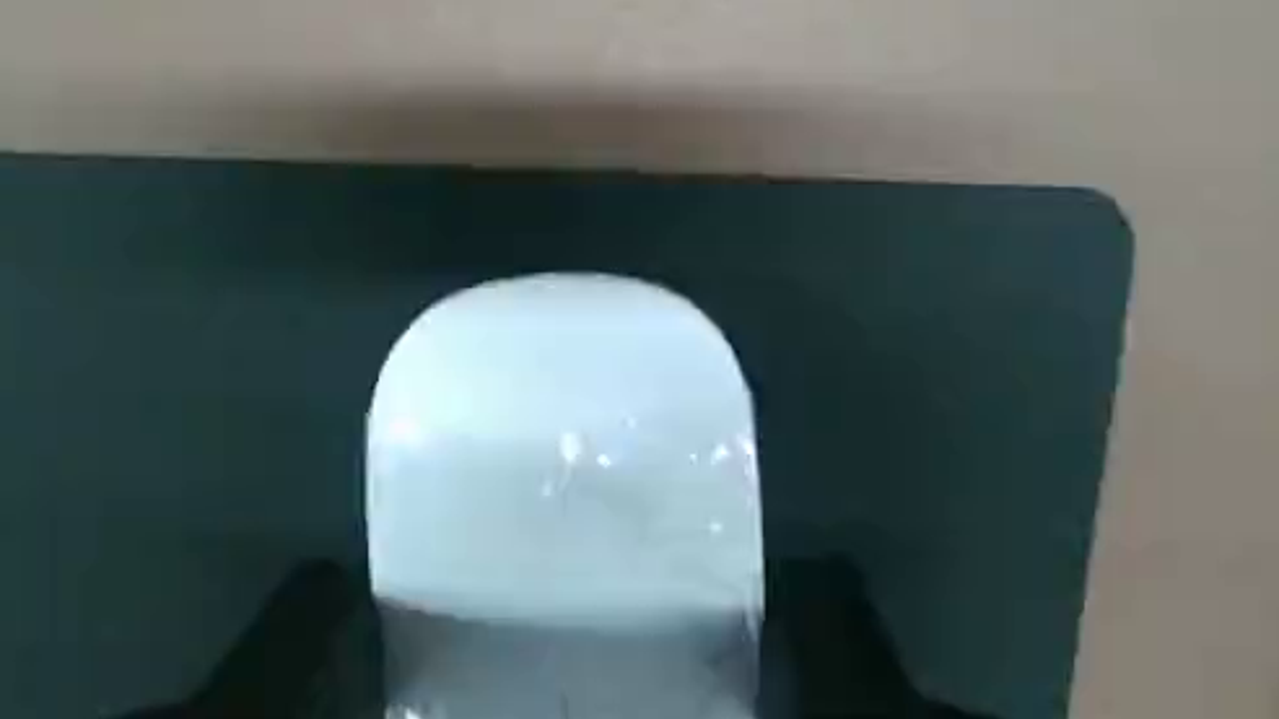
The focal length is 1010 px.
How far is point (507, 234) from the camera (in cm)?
17.2
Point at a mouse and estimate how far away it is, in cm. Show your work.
Location: (564, 452)
Opposite edges: (372, 581), (764, 581)
Size in pixels = 764 − 372 = 392 px
Physical size ≈ 5.3 cm
Distance from the camera = focal length × physical size ÷ size in pixels = 1010 × 5.3 ÷ 392 = 13.7 cm
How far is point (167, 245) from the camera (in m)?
0.172
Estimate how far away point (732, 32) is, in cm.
16.6
